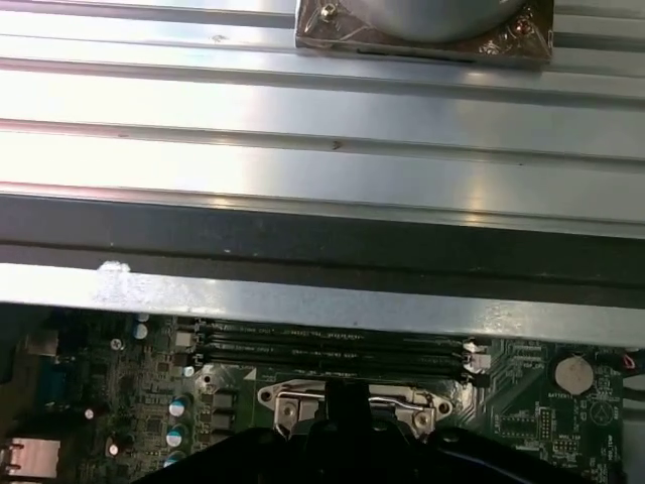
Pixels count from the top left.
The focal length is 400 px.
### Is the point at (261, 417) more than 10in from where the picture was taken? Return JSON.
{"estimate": false}

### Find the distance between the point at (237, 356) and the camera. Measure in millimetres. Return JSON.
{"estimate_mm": 211}

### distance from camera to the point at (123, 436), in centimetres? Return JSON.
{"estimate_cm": 20.8}

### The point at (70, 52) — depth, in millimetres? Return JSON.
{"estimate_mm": 250}

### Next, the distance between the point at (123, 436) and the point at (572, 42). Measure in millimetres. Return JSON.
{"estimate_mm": 356}

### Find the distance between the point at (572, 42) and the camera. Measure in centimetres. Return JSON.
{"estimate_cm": 25.5}

